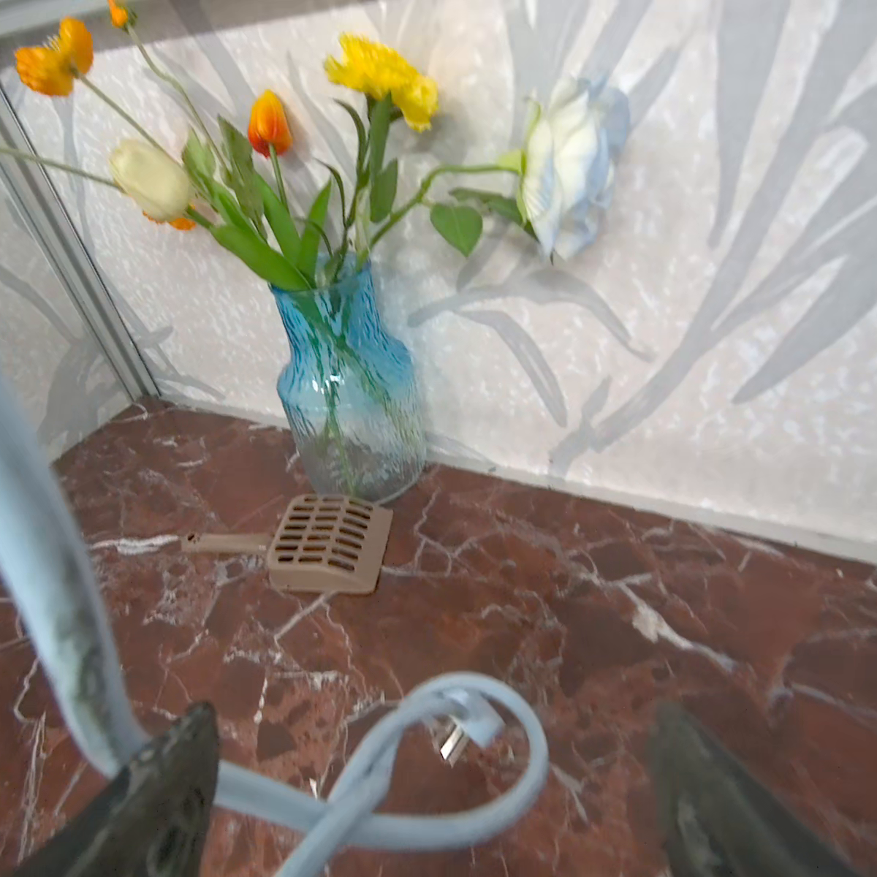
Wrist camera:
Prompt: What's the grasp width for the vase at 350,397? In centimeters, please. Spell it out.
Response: twelve centimetres

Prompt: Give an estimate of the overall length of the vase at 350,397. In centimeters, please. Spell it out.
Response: eighteen centimetres

